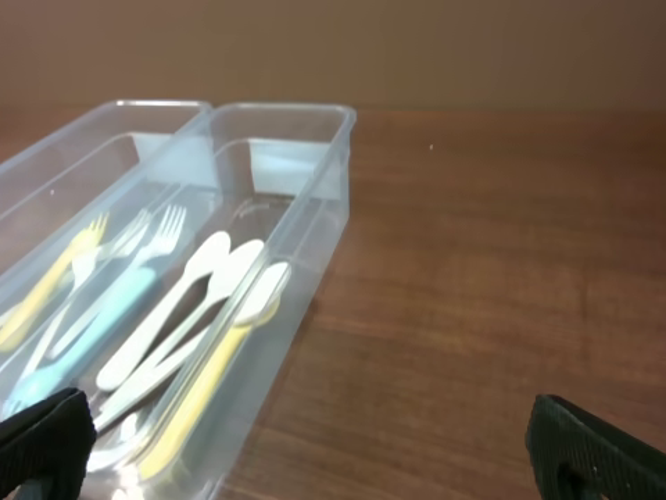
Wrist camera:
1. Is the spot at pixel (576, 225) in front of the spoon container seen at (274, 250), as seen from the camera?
No
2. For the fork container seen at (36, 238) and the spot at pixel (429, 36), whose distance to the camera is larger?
The spot at pixel (429, 36)
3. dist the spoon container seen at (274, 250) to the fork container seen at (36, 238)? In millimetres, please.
275mm
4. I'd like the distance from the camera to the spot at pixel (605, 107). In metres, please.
0.536m
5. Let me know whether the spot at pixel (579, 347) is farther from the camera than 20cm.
Yes
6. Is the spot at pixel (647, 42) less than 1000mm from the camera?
Yes
